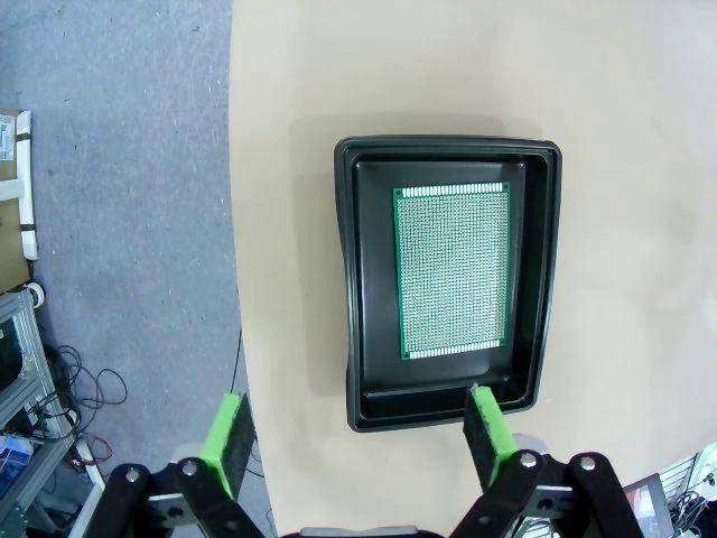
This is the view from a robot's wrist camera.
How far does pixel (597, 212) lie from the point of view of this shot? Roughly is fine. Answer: 27 cm
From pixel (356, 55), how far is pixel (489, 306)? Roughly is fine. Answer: 19 cm
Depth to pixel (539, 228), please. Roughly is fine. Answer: 24 cm
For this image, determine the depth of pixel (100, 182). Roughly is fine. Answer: 101 cm
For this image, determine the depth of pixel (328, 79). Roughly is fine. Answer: 23 cm
